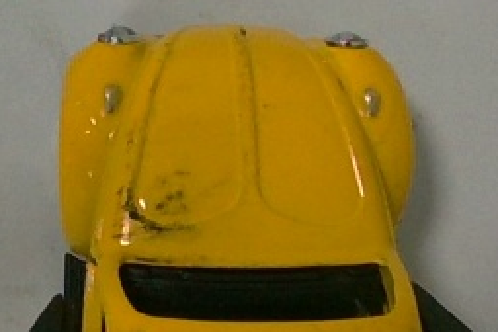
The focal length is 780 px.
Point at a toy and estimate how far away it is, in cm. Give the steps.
Position in the image: (245, 303)
Endpoints: (84, 319), (415, 304)
Span in the image = sqrt((415 - 84)^2 + (319 - 304)^2) = 331 px
True span: about 3.6 cm
Depth = focal length * true span / span in the image = 780 * 3.6 / 331 = 8.5 cm
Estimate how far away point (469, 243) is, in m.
0.120
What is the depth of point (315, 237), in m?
0.087
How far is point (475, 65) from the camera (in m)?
0.127
